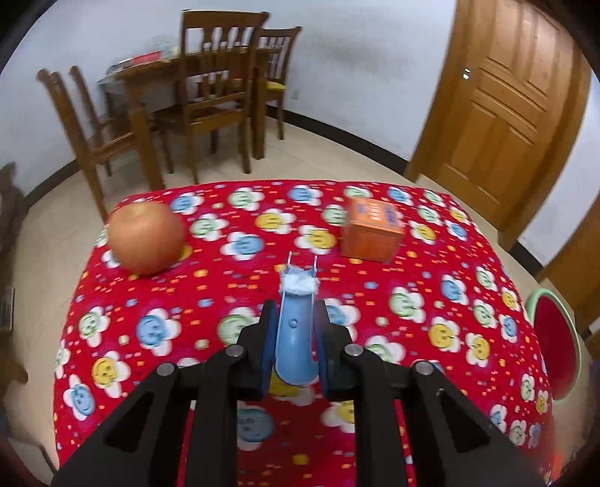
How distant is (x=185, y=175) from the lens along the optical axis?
1.238 m

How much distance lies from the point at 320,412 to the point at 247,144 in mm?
1287

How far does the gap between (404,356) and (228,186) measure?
0.270 meters

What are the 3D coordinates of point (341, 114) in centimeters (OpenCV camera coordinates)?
(33.8, -104.5, 155.9)

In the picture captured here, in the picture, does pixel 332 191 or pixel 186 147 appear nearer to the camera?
pixel 332 191

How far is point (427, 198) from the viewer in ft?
1.046

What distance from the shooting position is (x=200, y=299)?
0.176 meters

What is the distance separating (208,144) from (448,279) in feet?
5.794

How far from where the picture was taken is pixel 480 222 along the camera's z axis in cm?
129.4

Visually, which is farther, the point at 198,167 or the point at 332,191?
the point at 198,167

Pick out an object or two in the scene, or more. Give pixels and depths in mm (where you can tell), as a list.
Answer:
- table (431,270): 223 mm
- red bin (554,352)

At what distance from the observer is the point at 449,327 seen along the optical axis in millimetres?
177

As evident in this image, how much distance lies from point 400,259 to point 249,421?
206 millimetres

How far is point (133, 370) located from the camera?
0.125 meters

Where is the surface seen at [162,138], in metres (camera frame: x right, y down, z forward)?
(-0.765, -0.623, 1.039)

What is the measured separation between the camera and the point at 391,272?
0.215 meters

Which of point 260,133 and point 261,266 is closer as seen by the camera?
point 261,266

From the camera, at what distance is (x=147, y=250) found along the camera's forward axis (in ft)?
0.533
